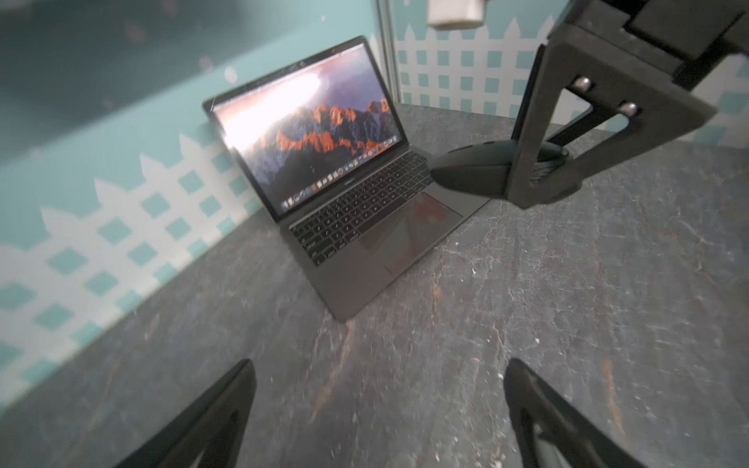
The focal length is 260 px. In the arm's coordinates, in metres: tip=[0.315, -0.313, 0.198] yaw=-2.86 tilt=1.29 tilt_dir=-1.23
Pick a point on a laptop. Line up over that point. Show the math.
Laptop: pixel (365, 210)
Spot straight below the gripper: (423, 458)
Gap right in the picture ≈ -0.056 m
Gap up in the picture ≈ 0.302 m
Picture right, in the arm's axes = (cos(yaw), sin(yaw)) = (cos(-2.86), sin(-2.86)) = (-0.961, -0.278)
Picture up, in the arm's axes = (-sin(yaw), cos(yaw)) = (0.278, -0.961)
Move = gap right × picture right + gap up × picture up = -0.056 × (-0.961, -0.278) + 0.302 × (0.278, -0.961) = (0.138, -0.275) m
Target = tip + move = (0.315, -0.313) + (0.138, -0.275) = (0.453, -0.588) m
Distance to move = √(0.138² + (-0.275)²) = 0.308 m
Lined up before moving (within 0.02 m)? 0.308 ≥ 0.02, so no
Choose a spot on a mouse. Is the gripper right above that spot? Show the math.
Mouse: pixel (469, 170)
Spot straight below the gripper: (423, 458)
Gap right in the picture ≈ 0.061 m
Gap up in the picture ≈ 0.113 m
Picture right, in the arm's axes = (cos(yaw), sin(yaw)) = (cos(-2.86), sin(-2.86)) = (-0.961, -0.278)
Picture up, in the arm's axes = (-sin(yaw), cos(yaw)) = (0.278, -0.961)
Move = gap right × picture right + gap up × picture up = 0.061 × (-0.961, -0.278) + 0.113 × (0.278, -0.961) = (-0.027, -0.126) m
Target = tip + move = (0.315, -0.313) + (-0.027, -0.126) = (0.288, -0.439) m
Distance to move = √((-0.027)² + (-0.126)²) = 0.129 m
Lined up (within 0.02 m)? 0.129 ≥ 0.02, so no
